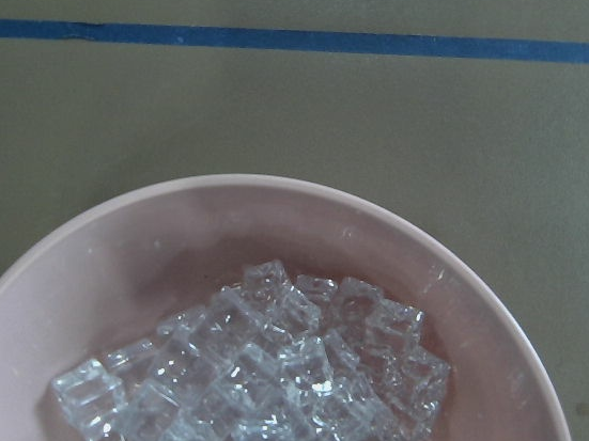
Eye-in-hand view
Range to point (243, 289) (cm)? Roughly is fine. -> The depth is 22 cm.
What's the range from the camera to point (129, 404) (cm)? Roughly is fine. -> Its depth is about 20 cm.
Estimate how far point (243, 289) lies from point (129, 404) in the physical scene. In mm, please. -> Just about 66 mm.
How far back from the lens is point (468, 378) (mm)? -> It's about 192 mm away.
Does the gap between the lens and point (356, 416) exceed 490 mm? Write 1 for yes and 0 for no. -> 0
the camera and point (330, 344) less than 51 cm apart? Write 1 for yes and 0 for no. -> 1
